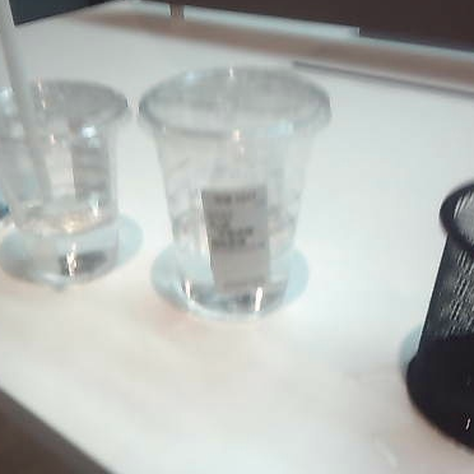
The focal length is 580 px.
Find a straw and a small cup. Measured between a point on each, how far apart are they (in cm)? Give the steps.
Straw: at (26, 117), depth ~ 30.5 cm
Small cup: at (65, 213), depth ~ 35.0 cm
Gap in the image plane ~ 4.5 cm
Depth gap = 35.0 - 30.5 = 4.5 cm
Total distance = sqrt(gap in the image plane**2 + depth gap**2) = sqrt(4.5**2 + 4.5**2) = 6.4 cm
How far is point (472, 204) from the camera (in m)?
0.247
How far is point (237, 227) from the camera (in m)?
0.294
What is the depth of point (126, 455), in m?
0.264
